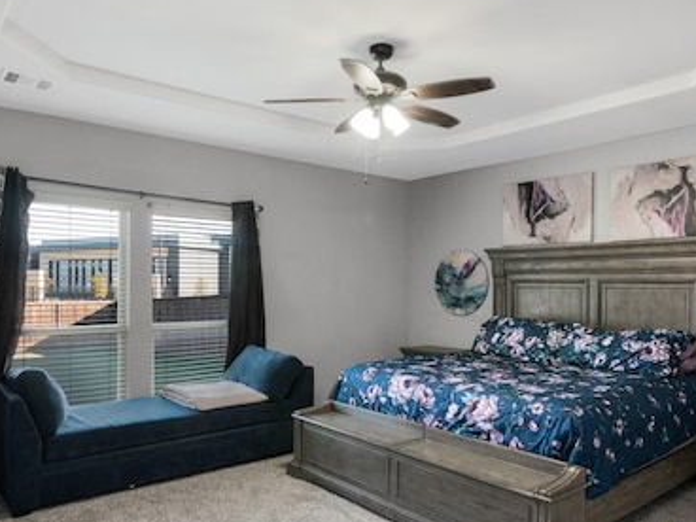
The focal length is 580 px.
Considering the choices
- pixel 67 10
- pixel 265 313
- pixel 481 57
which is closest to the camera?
pixel 67 10

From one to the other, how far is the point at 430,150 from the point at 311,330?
6.54ft

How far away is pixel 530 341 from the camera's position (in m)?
4.68

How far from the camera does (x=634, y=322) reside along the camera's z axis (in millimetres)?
4467

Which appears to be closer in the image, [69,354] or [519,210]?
[69,354]

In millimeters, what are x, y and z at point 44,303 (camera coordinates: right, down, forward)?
(-2140, 305, 4094)

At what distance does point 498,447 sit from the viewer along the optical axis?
2.95 meters

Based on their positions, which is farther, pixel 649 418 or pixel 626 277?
pixel 626 277

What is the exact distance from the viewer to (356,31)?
9.73ft

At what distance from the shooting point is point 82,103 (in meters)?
3.86

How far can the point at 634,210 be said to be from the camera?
4529 mm

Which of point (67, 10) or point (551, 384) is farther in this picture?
point (551, 384)

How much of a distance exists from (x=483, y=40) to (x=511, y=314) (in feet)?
9.50

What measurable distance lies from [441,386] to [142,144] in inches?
116

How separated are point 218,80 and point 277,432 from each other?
2.48 meters

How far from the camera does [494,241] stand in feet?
18.2

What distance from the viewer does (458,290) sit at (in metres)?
5.82

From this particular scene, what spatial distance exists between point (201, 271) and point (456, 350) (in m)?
2.56

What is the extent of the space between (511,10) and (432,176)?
344 cm

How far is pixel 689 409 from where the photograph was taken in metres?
3.55

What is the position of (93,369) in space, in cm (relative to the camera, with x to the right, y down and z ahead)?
(-191, 82, 433)

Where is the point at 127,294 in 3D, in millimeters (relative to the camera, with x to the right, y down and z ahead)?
(-1693, 260, 4461)

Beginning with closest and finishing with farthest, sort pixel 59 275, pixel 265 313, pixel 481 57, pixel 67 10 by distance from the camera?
pixel 67 10 < pixel 481 57 < pixel 59 275 < pixel 265 313
